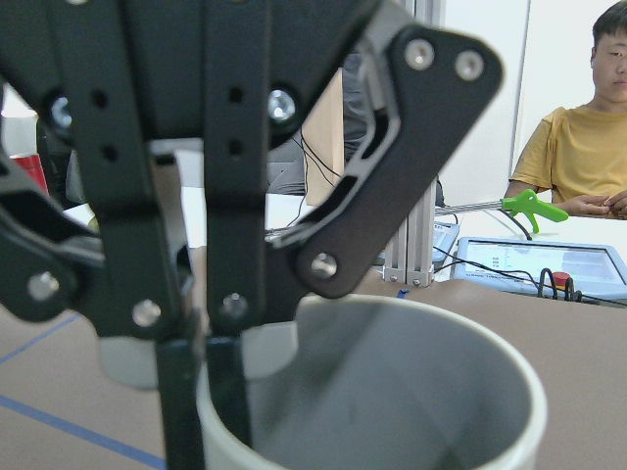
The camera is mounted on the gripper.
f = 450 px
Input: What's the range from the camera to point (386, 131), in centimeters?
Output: About 10.0 cm.
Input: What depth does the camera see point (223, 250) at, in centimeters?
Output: About 9.0 cm.
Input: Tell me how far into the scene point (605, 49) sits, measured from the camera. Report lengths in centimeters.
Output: About 130.7 cm.
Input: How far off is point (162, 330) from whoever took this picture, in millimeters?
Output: About 93 mm.
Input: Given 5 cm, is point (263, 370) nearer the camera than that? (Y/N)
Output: N.
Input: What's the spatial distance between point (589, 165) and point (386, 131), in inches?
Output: About 59.0 in.
